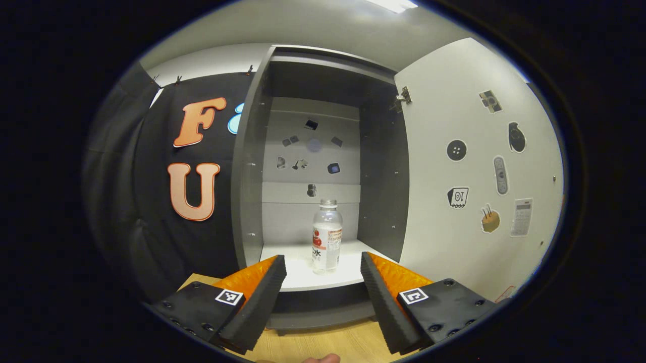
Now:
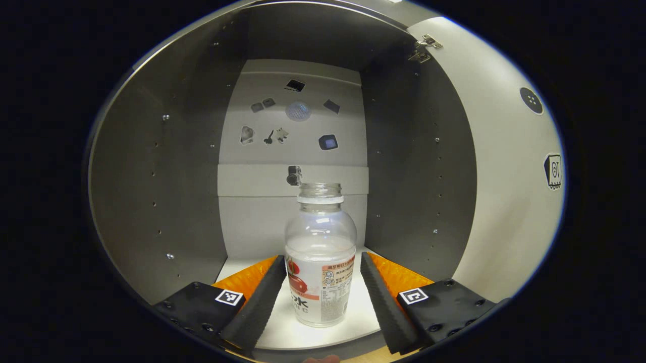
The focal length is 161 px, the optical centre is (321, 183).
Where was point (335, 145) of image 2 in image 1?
[338, 170]
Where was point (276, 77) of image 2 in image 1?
[298, 116]
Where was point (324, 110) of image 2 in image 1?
[331, 144]
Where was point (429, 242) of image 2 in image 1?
[391, 233]
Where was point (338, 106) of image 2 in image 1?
[341, 141]
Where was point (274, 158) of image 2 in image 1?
[299, 179]
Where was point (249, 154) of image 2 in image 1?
[282, 175]
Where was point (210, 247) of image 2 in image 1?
[256, 236]
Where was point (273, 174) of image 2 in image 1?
[298, 189]
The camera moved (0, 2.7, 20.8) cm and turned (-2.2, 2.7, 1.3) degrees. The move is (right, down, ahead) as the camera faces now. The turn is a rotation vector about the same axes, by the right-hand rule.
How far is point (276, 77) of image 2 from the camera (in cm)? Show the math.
Same point in image 1: (298, 116)
Lens distortion: too large to triangulate
Depth by eye ~ 34.4 cm
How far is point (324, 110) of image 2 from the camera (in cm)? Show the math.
Same point in image 1: (331, 144)
Lens distortion: too large to triangulate
Depth by eye ~ 38.6 cm
